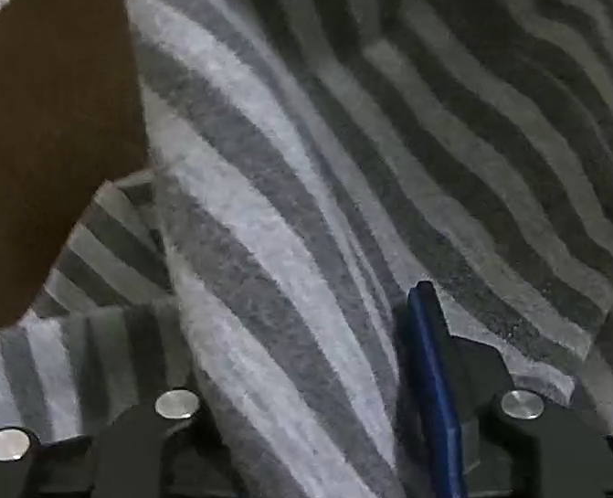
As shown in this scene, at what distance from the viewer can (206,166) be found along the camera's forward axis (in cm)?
9.5

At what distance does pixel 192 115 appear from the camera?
0.319ft

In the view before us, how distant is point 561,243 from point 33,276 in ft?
0.604

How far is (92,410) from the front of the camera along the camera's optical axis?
14.5cm

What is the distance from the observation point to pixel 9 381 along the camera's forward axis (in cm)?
13.5

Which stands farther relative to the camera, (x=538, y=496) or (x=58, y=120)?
(x=58, y=120)

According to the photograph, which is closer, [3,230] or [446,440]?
[446,440]

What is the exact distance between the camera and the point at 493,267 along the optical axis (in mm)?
131

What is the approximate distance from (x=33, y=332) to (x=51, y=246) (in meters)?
0.078

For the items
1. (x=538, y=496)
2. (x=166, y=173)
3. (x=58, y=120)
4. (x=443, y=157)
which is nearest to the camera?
(x=538, y=496)

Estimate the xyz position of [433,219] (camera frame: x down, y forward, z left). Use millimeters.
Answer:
(-7, 129, -30)

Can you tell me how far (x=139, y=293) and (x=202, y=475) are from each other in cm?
10.5

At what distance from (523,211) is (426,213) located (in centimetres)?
2.7

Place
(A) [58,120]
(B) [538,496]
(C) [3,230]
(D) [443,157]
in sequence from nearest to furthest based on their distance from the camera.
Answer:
1. (B) [538,496]
2. (D) [443,157]
3. (C) [3,230]
4. (A) [58,120]

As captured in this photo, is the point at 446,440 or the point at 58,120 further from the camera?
the point at 58,120

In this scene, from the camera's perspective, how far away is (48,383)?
140 millimetres

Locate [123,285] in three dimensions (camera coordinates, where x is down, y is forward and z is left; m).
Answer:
(0.013, 0.175, 0.059)

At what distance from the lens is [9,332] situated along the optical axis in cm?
13.6

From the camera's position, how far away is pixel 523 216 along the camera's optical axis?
0.133m

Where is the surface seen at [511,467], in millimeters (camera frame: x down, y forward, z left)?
(33, 74, -29)

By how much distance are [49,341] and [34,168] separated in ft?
0.407

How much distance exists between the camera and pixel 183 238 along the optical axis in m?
0.093

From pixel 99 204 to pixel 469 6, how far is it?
5.37 inches
